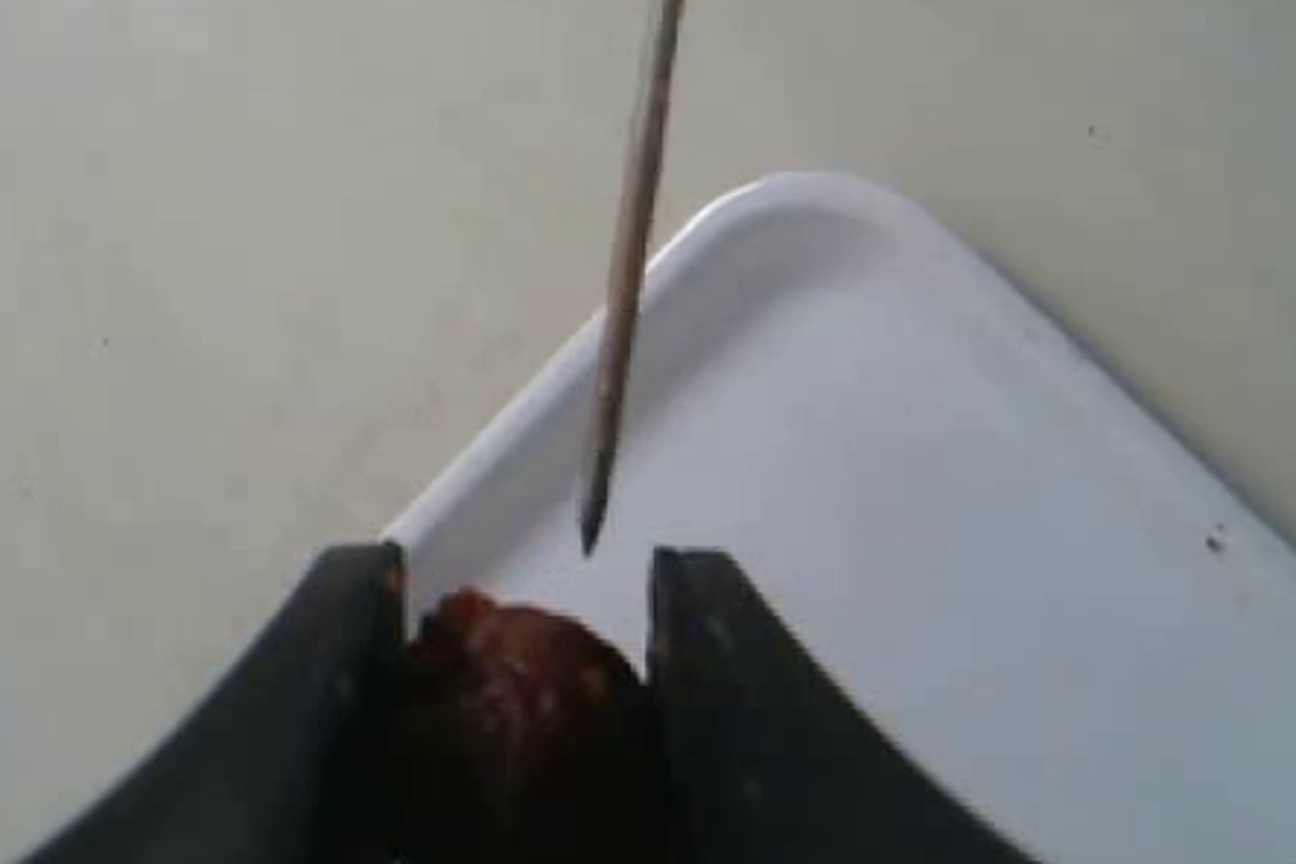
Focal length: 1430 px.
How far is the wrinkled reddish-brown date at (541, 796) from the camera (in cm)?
10.8
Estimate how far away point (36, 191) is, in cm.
32.3
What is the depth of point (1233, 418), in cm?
23.0
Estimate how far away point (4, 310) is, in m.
0.33
